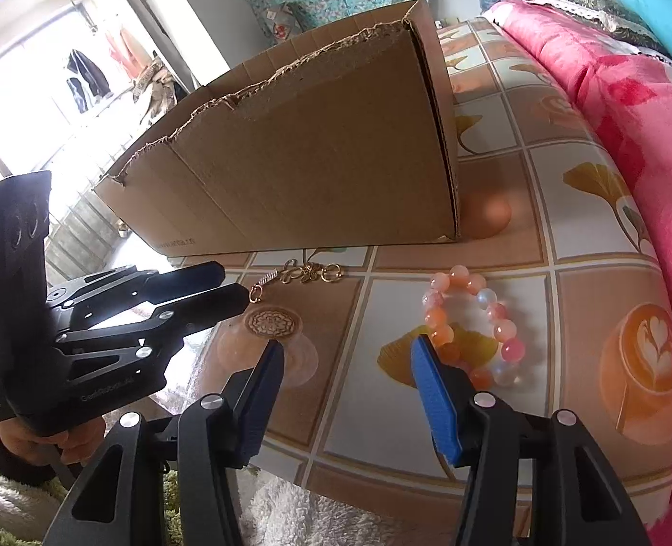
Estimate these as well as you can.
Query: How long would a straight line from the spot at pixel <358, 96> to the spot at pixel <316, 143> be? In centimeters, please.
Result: 3.0 centimetres
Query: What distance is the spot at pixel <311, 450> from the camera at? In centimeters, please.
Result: 11.7 centimetres
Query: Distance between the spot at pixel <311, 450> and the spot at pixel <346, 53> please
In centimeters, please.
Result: 16.2 centimetres
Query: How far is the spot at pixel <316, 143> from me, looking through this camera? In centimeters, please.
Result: 11.9 centimetres
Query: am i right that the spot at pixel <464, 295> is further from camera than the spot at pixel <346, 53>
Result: yes
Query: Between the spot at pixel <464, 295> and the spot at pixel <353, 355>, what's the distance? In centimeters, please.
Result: 6.0 centimetres
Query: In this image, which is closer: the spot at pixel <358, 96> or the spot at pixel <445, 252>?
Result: the spot at pixel <358, 96>
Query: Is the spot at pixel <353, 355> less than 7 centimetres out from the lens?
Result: no
